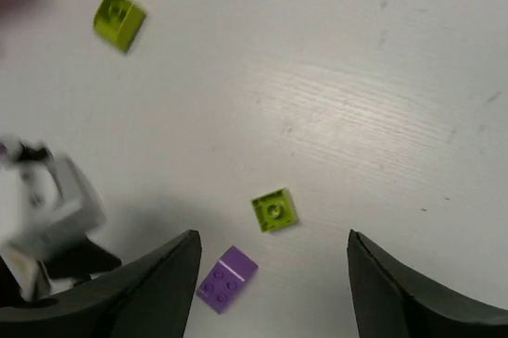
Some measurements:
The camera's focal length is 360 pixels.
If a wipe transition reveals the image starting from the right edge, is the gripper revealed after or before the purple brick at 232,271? Before.
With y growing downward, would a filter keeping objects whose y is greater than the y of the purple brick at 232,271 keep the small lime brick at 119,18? No.
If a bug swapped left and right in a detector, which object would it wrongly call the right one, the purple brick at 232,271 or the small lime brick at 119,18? The small lime brick.
